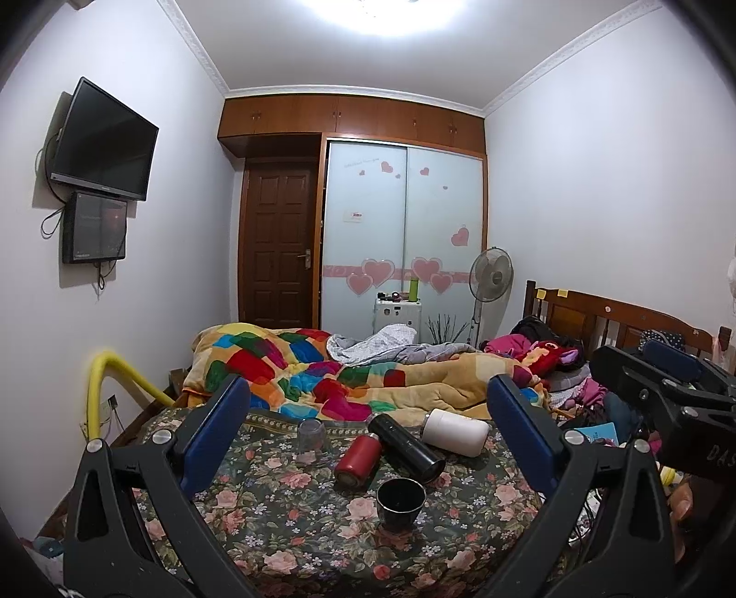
<question>Depth of the black flask at x=407, y=447 minus depth of the black cup at x=400, y=504, in millimeters? Digits only.</question>
<answer>124</answer>
<question>Under 770 millimeters from the camera, the floral cloth at x=284, y=529? Write 1 for yes and 0 for no.</question>
<answer>1</answer>
<question>What's the distance to the surface at x=434, y=111 from the camera position, in millimeters? Digits only.</question>
<answer>2213</answer>
<question>Quick check: how far is the white flask at x=456, y=431 from the red flask at x=357, y=459, in millimeters? Digits only.</question>
<answer>207</answer>
<question>How far does the camera sit from the red flask at x=357, y=459, in millimeters? Digits only.</question>
<answer>444</answer>
<question>Going by depth from the camera, is the white flask at x=456, y=431 the nearer one relative to the colourful quilt at x=321, y=368? Write 1 for yes and 0 for no.</question>
<answer>1</answer>
<question>What is the distance between the camera and the surface at x=336, y=231, in millimeters? Digits only.</question>
<answer>2332</answer>
<question>So how far is the surface at x=179, y=451 from the colourful quilt at x=321, y=368, in millimeters? Digits only.</question>
<answer>1051</answer>
